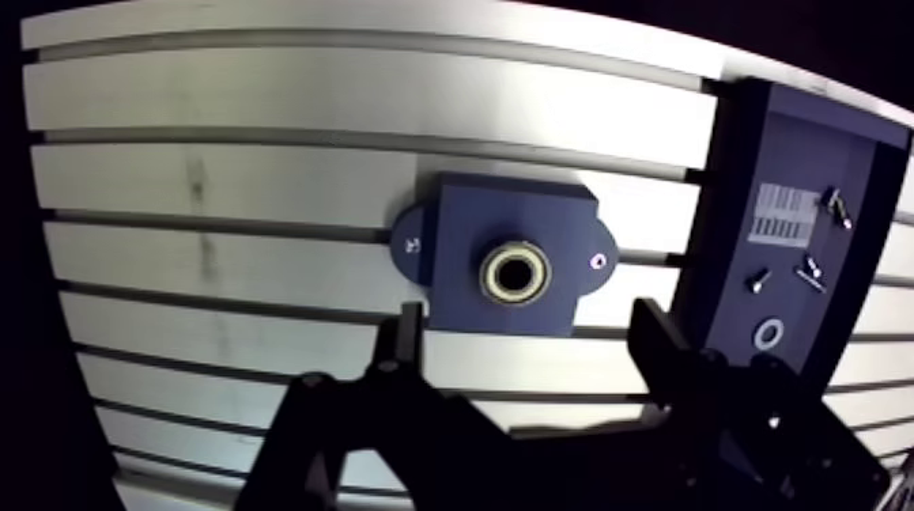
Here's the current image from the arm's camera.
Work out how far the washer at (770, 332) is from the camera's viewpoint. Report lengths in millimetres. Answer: 289 millimetres
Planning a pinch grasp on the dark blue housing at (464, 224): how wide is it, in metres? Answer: 0.079 metres
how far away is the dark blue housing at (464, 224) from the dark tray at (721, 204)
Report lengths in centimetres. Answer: 14.2 centimetres
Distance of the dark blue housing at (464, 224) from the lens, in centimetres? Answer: 23.9 centimetres
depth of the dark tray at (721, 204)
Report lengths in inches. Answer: 9.9 inches
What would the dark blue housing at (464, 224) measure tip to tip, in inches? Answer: 4.6 inches
